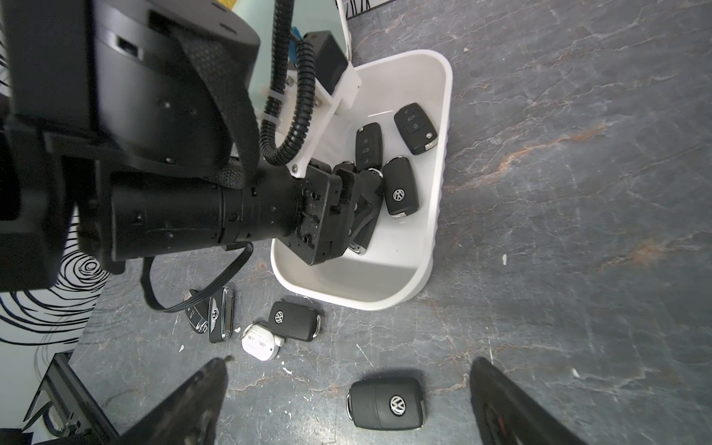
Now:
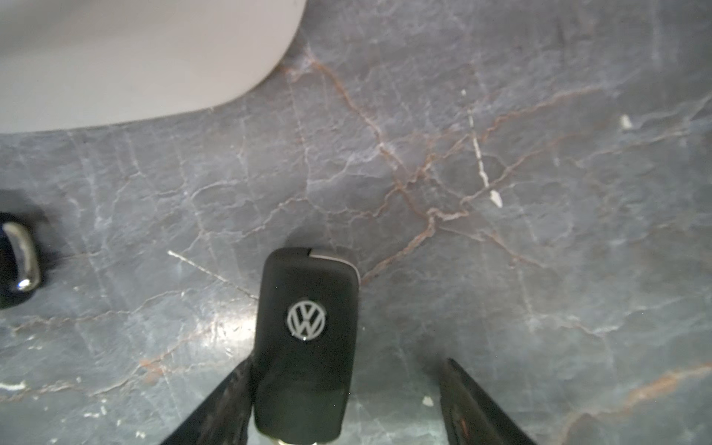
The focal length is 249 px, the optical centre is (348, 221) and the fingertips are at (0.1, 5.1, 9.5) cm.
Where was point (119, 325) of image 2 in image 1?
[330, 365]
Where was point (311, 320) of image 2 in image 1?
[399, 406]
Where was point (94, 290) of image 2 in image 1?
[328, 347]
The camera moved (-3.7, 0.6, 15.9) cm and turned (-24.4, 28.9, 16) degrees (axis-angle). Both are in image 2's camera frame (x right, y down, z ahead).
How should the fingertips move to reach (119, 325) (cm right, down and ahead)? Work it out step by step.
Same point in image 1: (330, 365)
Lens distortion: small, but non-square pixels can throw off triangulation
Estimated depth ≈ 9.8 cm
Right of the camera ≈ -9.0 cm
Down from the camera ≈ 3.8 cm
From the fingertips = (right, down, depth) - fingertips = (-9.0, 3.8, 9.8) - (0.1, 5.1, 9.5) = (-9.1, -1.3, 0.3) cm
Would closing now pinch that exact spot? no
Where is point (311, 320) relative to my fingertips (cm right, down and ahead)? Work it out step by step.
Same point in image 1: (399, 406)
Lens distortion: small, but non-square pixels can throw off triangulation
Estimated depth ≈ 7.7 cm
Right of the camera ≈ -1.1 cm
Down from the camera ≈ 2.9 cm
From the fingertips = (right, down, depth) - fingertips = (-1.1, 2.9, 7.7) - (0.1, 5.1, 9.5) = (-1.2, -2.2, -1.8) cm
Would closing now pinch that exact spot? no
